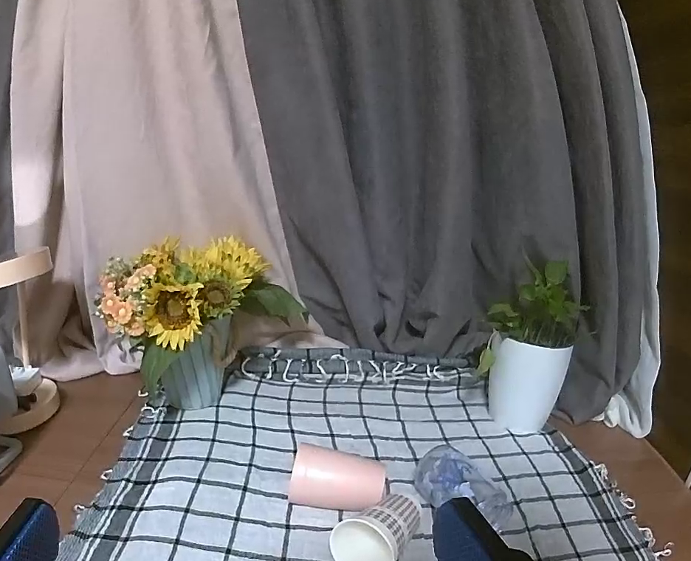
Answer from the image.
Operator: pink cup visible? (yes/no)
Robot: yes
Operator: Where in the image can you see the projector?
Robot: I can't see the projector here.
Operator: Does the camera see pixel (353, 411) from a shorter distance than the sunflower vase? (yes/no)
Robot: no
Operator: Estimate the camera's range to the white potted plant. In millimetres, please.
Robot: It's 642 millimeters away.
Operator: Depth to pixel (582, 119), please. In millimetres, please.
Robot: Estimated at 654 millimeters.
